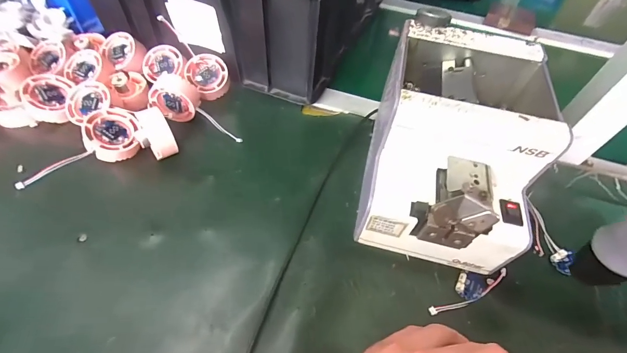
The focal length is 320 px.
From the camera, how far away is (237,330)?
256 mm

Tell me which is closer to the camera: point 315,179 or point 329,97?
point 315,179

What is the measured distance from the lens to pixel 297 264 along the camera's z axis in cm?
29.1

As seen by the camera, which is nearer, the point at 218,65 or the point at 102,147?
the point at 102,147

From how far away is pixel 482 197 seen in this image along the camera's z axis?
0.23 m

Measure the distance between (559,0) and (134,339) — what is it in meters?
1.19

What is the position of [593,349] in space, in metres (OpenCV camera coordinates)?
(0.247, 0.152, 0.279)

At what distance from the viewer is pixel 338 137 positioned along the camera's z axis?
402mm

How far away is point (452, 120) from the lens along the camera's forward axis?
229 millimetres

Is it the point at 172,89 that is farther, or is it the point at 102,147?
the point at 172,89

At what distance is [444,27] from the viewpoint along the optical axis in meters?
0.29

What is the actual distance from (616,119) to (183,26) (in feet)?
1.69

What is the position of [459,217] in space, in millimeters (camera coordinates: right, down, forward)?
(106, 30, 231)

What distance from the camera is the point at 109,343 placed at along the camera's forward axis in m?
0.25

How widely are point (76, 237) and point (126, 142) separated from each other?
10.7 cm

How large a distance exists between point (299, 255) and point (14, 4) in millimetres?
512

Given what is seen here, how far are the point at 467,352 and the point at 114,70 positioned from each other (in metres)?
0.49

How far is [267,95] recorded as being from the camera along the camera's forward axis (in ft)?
1.41

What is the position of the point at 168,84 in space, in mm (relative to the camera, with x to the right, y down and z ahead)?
(-167, -107, 367)

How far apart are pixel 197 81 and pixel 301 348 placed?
341mm

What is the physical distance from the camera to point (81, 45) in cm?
43.6

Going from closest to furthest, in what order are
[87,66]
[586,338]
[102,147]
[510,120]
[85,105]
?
[510,120]
[586,338]
[102,147]
[85,105]
[87,66]

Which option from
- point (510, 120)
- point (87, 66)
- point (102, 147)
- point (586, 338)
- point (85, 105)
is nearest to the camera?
point (510, 120)
